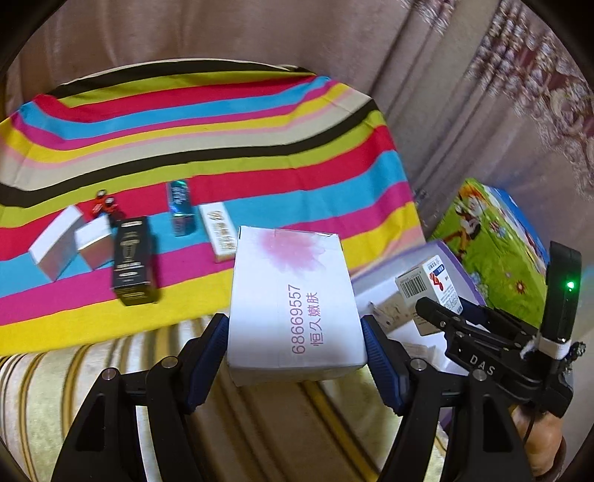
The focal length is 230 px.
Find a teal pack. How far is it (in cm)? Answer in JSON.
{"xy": [180, 207], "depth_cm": 23.0}
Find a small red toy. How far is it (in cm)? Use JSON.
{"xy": [104, 204], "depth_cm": 19.9}
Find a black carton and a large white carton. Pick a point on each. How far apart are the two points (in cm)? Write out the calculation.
Black carton: at (133, 259), depth ≈ 17.2 cm
Large white carton: at (293, 297), depth ≈ 11.0 cm
Offset across the image ≈ 14.7 cm
Depth offset = 17.2 - 11.0 = 6.2 cm
Straight-line distance = sqrt(offset across the image^2 + depth offset^2) = sqrt(14.7^2 + 6.2^2) = 16.0 cm
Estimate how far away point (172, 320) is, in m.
0.191
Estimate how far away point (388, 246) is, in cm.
31.1
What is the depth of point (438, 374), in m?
0.064
